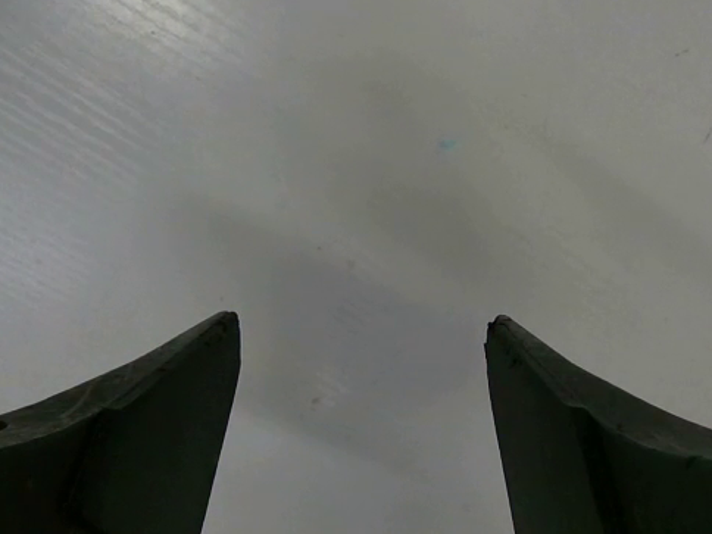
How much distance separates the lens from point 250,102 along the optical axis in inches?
8.13

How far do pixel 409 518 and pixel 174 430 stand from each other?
8.00 inches

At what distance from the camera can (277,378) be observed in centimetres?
24.3

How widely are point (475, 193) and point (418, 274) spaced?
1.59 inches

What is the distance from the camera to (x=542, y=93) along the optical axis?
223mm

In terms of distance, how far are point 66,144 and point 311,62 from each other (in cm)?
8.9

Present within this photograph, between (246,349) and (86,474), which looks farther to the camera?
(246,349)

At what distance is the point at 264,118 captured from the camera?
209mm

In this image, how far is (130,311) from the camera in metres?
0.223

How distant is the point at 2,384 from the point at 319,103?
0.160m

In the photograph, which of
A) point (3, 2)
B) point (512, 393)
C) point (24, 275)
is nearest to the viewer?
point (512, 393)

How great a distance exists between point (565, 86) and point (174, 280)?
0.559 feet

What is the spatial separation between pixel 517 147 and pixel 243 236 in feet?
0.372

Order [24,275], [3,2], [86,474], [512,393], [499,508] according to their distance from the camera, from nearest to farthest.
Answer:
1. [86,474]
2. [512,393]
3. [3,2]
4. [24,275]
5. [499,508]

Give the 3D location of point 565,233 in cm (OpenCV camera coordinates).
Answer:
(9.0, -1.5, 24.4)

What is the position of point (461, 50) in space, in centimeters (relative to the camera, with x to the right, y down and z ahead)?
(3.9, -8.1, 21.3)

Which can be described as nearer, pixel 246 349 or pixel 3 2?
pixel 3 2

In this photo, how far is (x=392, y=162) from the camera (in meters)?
0.222

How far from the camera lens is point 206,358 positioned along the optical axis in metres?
0.124

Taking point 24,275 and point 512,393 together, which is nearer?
point 512,393

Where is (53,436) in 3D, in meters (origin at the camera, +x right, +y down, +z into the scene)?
(-0.037, 0.021, 0.073)

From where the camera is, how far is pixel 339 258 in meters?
0.230

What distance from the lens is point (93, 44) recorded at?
0.632 feet
